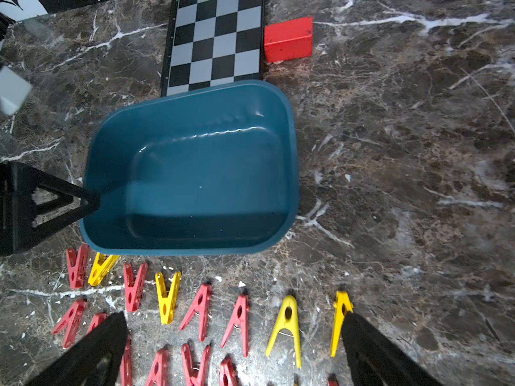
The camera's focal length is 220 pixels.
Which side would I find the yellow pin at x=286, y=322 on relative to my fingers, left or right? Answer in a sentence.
Relative to the end effector, the yellow pin at x=286, y=322 falls on the right.
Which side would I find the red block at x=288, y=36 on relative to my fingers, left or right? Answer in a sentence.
Relative to the end effector, the red block at x=288, y=36 falls on the right.
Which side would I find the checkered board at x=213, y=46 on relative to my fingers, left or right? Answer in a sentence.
Relative to the end effector, the checkered board at x=213, y=46 falls on the left.
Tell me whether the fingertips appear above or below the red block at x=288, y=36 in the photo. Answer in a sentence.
The fingertips appear below the red block at x=288, y=36 in the photo.
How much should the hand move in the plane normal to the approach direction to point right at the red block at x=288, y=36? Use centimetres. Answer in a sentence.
The alignment correction needed for the red block at x=288, y=36 in gripper coordinates is 6.7 cm right and 13.5 cm up.
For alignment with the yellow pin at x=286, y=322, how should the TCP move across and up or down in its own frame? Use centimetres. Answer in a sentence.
The alignment correction needed for the yellow pin at x=286, y=322 in the gripper frame is 5.3 cm right and 11.2 cm down.
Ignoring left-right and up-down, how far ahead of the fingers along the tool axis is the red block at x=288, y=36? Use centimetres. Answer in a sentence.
To be level with the red block at x=288, y=36, the gripper must still advance 26.1 cm.
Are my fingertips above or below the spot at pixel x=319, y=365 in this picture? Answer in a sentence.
The fingertips appear above the spot at pixel x=319, y=365 in the picture.
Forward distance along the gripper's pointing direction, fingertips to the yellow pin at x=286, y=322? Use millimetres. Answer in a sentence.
In the gripper's forward direction, the gap from the tips to the yellow pin at x=286, y=322 measures 80 mm.
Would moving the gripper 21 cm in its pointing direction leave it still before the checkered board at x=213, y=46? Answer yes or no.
yes
